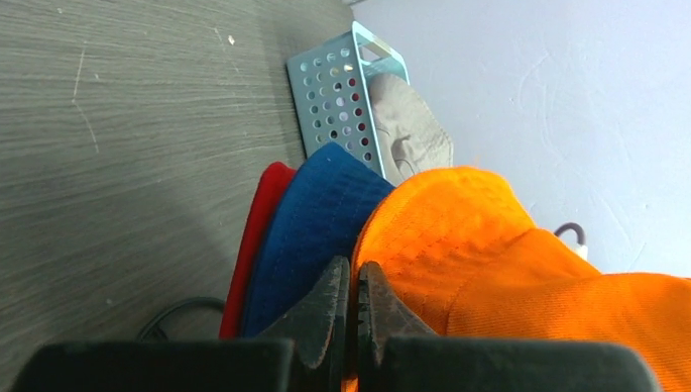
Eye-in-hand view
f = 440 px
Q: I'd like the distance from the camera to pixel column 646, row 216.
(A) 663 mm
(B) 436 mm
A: (A)
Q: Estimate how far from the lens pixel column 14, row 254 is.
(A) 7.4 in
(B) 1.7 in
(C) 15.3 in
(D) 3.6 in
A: (A)
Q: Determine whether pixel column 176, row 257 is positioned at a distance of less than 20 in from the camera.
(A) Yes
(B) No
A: (A)
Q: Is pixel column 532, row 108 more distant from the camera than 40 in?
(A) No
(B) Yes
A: (A)
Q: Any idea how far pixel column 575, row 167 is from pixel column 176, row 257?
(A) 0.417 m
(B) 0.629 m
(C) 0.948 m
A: (B)
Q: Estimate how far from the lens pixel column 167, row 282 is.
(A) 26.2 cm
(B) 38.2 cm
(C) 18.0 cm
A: (A)
